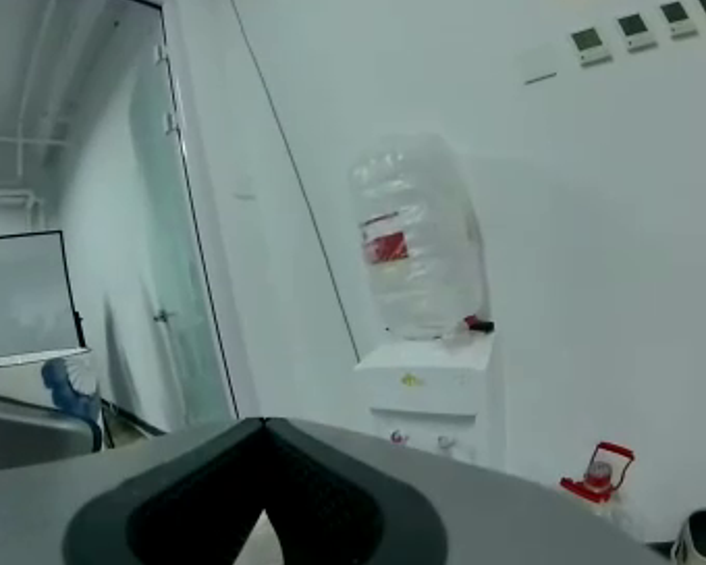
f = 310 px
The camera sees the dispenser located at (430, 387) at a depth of 65.4 centimetres.
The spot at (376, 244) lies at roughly 70.5 centimetres from the camera.
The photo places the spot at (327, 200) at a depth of 99.6 centimetres.
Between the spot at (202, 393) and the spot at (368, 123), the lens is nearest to the spot at (368, 123).
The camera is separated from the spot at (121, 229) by 168.5 centimetres.
